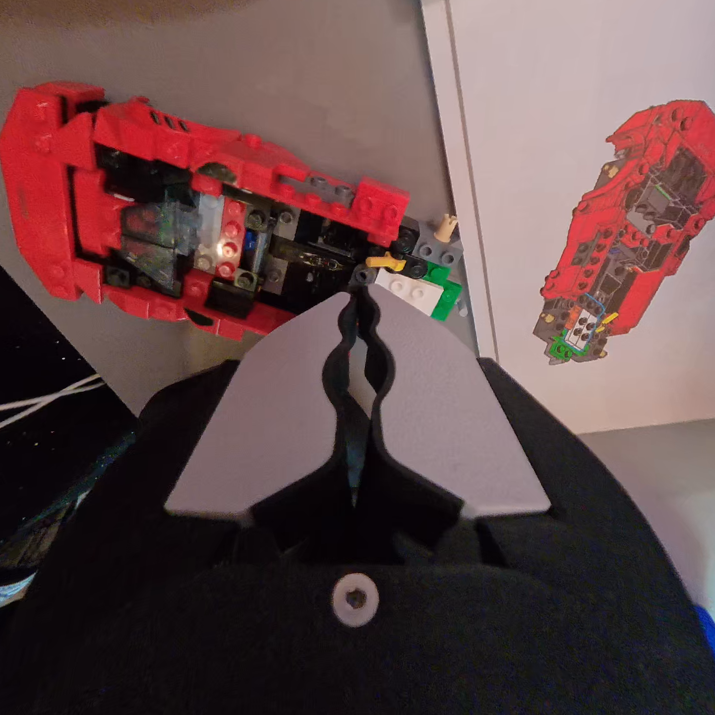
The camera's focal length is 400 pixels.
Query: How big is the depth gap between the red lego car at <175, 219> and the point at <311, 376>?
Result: Approx. 3.1 centimetres.
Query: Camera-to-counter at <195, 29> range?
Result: Approx. 11.0 centimetres.
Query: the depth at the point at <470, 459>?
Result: Approx. 7.3 centimetres.
